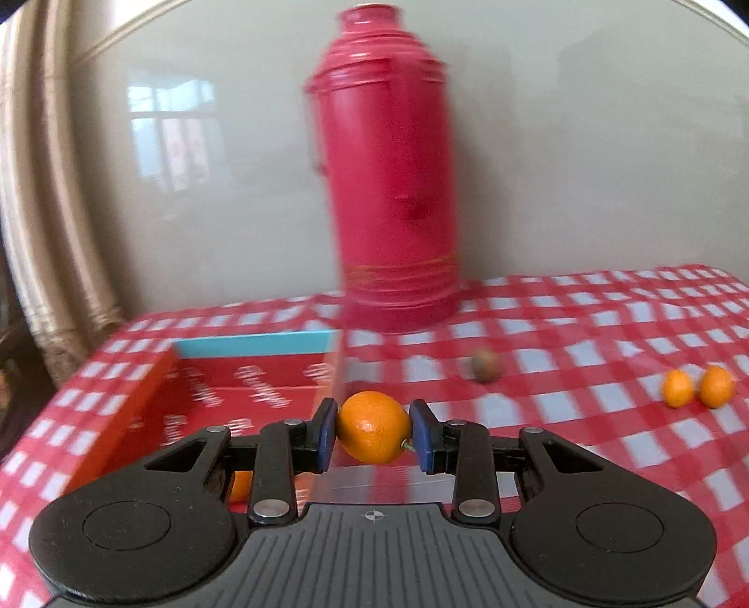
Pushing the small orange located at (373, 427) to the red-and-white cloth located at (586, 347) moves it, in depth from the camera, farther
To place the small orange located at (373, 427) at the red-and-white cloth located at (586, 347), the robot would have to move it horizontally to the right in the image.
